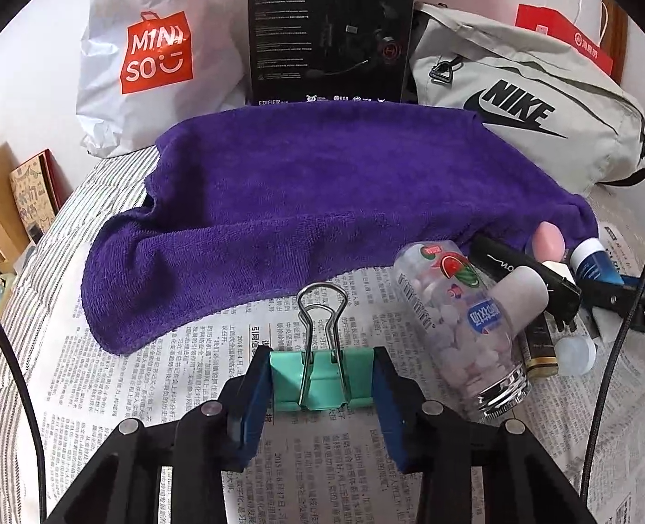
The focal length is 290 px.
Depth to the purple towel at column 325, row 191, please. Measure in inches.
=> 8.1 inches
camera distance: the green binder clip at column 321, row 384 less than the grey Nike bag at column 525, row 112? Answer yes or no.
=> Yes
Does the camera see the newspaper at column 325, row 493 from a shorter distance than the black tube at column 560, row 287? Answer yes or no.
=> Yes
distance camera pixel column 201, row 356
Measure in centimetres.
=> 12.2 centimetres
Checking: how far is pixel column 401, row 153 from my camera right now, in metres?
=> 0.259 metres
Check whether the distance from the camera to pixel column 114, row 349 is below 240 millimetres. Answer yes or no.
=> Yes
